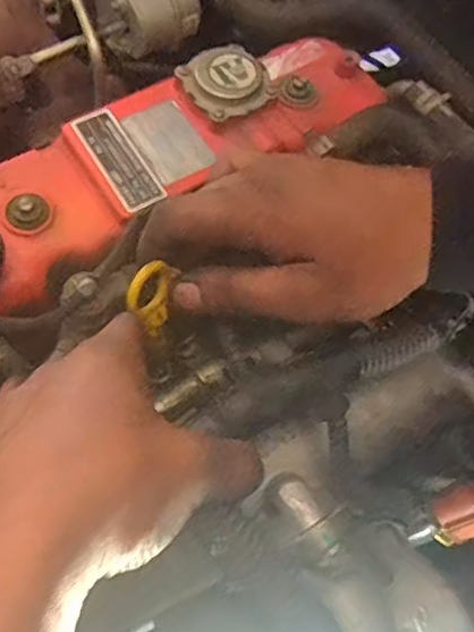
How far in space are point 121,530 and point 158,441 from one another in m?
0.037

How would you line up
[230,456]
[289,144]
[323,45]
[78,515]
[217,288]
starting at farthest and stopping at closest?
[323,45]
[289,144]
[217,288]
[230,456]
[78,515]

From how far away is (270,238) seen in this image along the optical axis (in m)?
0.306

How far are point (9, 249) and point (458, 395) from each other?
0.279 meters

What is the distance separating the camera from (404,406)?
38.5cm

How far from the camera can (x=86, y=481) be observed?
0.229 metres

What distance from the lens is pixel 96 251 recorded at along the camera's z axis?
39.1cm

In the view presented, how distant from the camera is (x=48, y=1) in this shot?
0.487m

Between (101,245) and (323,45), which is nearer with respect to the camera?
(101,245)

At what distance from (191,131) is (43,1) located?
182mm

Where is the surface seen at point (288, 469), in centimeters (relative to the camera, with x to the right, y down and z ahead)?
(2.7, 8.1, 34.7)

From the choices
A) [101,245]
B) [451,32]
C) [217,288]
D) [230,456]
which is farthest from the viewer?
[451,32]

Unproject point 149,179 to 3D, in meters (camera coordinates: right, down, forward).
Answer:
(-0.055, -0.085, 0.402)

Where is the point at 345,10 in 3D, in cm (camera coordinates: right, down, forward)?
(9.0, -25.7, 56.0)

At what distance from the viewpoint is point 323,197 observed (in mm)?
305

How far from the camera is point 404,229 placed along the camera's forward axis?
309 mm

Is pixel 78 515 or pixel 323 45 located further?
pixel 323 45

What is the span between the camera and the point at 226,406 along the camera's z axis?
307 millimetres

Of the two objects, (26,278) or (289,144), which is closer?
(26,278)

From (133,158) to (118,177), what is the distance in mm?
18

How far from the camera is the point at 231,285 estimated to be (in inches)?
12.38

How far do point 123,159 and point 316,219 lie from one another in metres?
0.161

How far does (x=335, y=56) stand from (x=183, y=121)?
133mm
